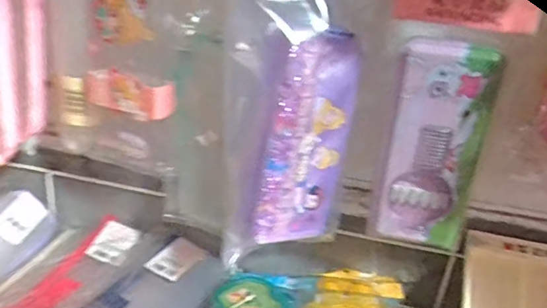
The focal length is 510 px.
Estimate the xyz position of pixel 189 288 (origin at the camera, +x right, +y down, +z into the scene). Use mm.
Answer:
(-105, 168, 636)

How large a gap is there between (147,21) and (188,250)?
0.326 meters

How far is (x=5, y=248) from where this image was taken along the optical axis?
0.637m

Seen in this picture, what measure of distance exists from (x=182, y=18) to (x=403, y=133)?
0.244 meters

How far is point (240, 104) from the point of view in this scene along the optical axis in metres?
0.473

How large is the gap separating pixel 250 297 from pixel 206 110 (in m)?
0.237

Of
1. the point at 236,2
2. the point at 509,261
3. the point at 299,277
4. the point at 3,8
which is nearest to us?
the point at 236,2

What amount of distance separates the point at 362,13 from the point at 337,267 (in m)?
0.353

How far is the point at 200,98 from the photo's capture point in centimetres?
51.3

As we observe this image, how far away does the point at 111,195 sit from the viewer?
2.310 ft

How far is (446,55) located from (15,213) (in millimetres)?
567

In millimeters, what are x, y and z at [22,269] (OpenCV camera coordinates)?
(-314, 145, 635)

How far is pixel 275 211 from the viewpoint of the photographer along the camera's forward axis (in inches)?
19.73

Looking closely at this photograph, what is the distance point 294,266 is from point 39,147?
394 mm

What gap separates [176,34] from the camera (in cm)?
50.9

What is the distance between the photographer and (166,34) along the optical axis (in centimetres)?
50.5

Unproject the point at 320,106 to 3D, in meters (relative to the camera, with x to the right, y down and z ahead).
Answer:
(0.044, -0.045, 0.475)

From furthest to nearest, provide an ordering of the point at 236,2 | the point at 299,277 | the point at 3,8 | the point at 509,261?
1. the point at 299,277
2. the point at 509,261
3. the point at 3,8
4. the point at 236,2

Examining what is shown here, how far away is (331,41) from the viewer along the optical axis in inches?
18.15

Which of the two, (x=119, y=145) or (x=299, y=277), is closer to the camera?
(x=119, y=145)

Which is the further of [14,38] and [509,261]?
[509,261]

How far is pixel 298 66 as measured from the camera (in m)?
0.456

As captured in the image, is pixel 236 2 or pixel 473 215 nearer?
pixel 236 2
